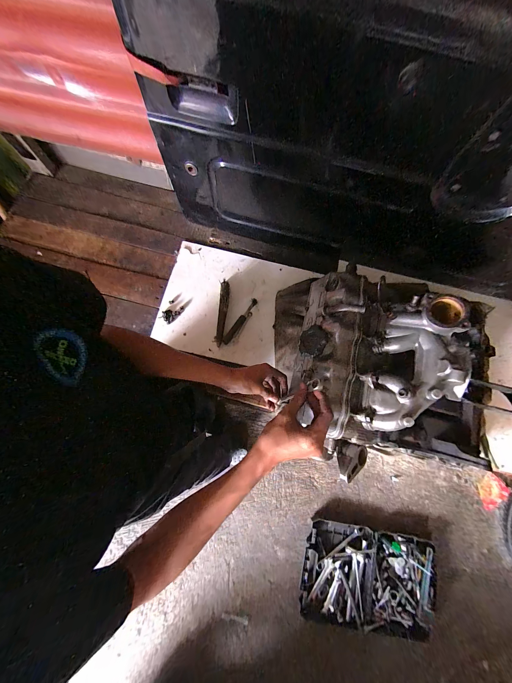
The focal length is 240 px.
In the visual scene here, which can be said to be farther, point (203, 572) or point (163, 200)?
point (203, 572)

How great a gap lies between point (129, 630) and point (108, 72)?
6.282 feet

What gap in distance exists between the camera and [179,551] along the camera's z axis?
12.63 inches

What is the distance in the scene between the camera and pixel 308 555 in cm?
114.6

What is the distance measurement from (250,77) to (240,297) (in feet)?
1.51

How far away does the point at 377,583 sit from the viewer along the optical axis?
1123 millimetres

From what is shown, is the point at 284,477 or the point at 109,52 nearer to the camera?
the point at 109,52

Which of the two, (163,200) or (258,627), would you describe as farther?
(258,627)

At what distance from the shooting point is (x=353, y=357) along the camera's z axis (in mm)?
438

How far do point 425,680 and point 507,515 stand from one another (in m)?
0.88

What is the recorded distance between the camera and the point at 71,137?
651 millimetres

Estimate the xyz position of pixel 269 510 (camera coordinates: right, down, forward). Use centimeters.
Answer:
(6.7, 84.0, 117.9)

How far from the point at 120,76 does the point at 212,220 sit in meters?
0.34

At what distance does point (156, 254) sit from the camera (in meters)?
0.77

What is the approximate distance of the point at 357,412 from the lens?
0.42 meters

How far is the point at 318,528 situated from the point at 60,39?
1797 mm

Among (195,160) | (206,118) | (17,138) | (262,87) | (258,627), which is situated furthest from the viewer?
(258,627)

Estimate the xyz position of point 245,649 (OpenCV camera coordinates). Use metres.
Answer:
(-0.046, 1.341, 1.038)

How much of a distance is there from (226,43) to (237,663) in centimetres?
196.1

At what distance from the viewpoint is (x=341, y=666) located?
1.20 meters

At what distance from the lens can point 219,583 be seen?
1.11 meters

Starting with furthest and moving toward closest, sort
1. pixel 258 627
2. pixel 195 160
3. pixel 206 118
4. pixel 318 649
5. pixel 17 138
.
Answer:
pixel 318 649, pixel 258 627, pixel 17 138, pixel 195 160, pixel 206 118

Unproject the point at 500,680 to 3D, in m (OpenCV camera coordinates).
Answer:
(1.108, 1.531, 1.076)
